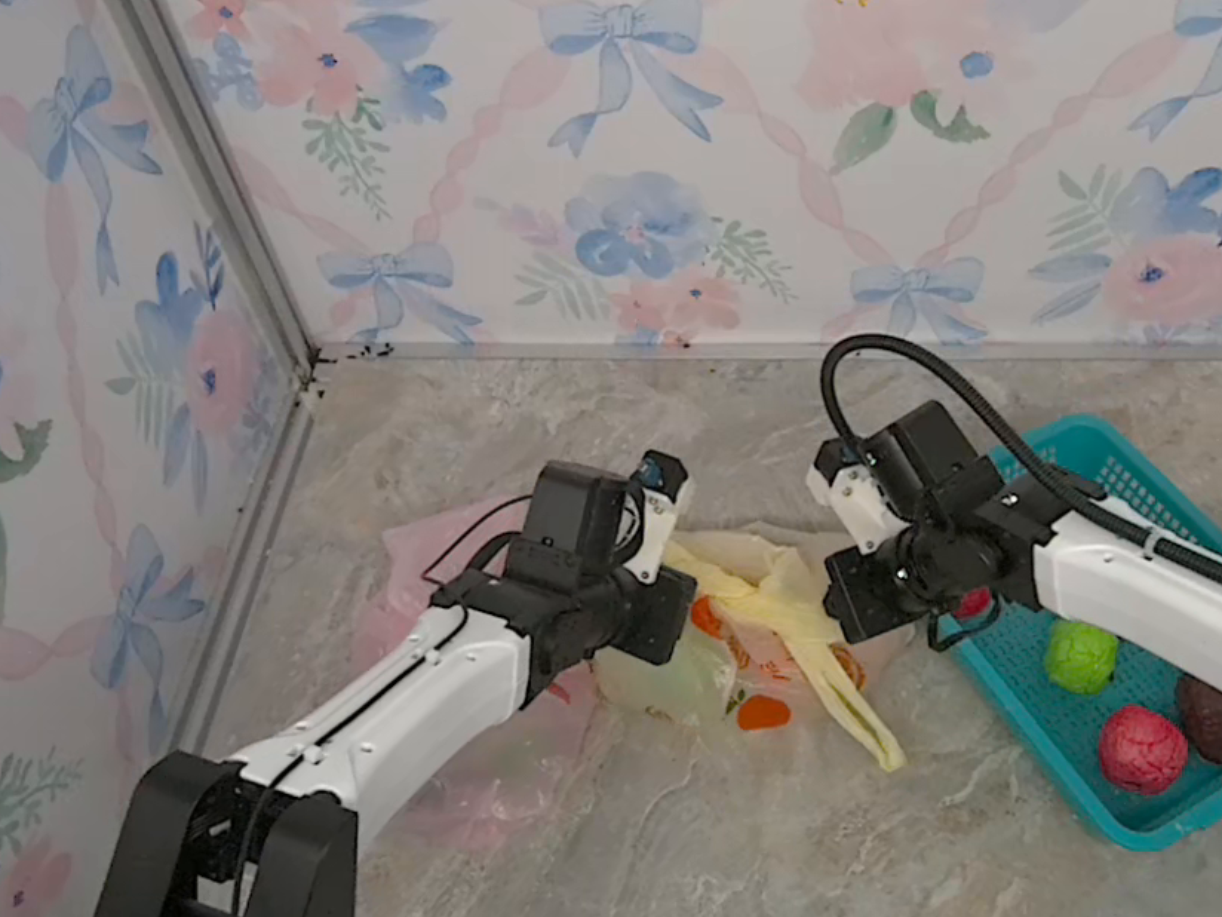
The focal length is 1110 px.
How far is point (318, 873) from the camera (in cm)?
43.8
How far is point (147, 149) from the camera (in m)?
0.982
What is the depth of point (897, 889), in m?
0.870
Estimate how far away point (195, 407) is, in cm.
107.0
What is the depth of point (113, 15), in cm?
92.3
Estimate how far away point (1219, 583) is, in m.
0.567
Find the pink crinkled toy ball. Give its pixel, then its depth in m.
(1142, 748), 0.876 m
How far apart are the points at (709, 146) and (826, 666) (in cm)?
52.0
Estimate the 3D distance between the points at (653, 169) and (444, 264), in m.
0.260
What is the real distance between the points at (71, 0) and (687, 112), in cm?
50.8
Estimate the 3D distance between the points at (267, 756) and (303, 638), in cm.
56.5
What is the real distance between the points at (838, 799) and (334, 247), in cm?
76.3
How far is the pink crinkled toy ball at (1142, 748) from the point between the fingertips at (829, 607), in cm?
27.0
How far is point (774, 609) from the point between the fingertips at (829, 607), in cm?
4.6
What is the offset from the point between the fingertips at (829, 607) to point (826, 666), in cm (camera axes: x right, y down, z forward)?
-0.3, 4.7, -0.9
